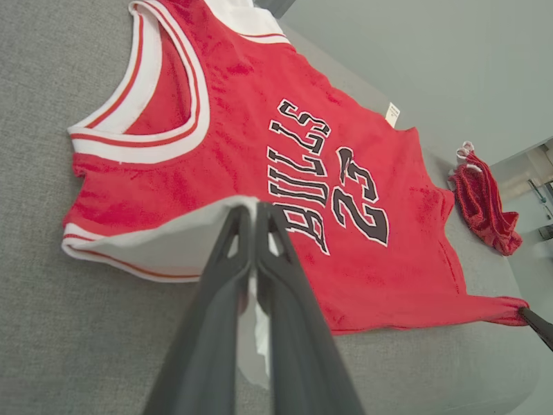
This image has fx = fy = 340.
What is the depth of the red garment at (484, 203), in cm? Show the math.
True size ≈ 6.1 cm
Edges: (463, 217), (499, 195)
Size in the image = sqrt((499 - 463)^2 + (217 - 195)^2) = 42 px
Distance = focal length * true size / size in the image = 340 * 6.1 / 42 = 49.4 cm
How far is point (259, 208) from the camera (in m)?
0.10
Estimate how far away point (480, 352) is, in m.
0.41
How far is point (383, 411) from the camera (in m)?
0.29
